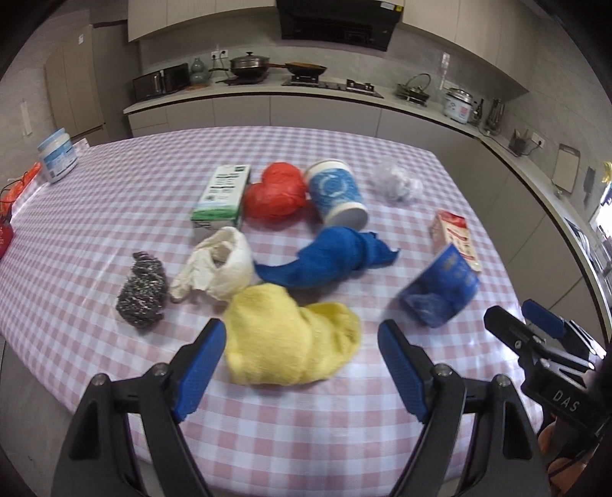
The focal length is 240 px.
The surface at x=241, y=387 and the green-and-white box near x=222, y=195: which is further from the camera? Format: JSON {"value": "green-and-white box near x=222, y=195"}
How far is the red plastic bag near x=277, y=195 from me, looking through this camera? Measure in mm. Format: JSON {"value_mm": 269}
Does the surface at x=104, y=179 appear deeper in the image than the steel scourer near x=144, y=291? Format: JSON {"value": true}
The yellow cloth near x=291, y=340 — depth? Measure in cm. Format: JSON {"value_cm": 15.7}
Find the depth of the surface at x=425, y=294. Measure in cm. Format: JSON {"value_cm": 18.3}
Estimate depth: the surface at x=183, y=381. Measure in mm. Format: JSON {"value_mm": 67}
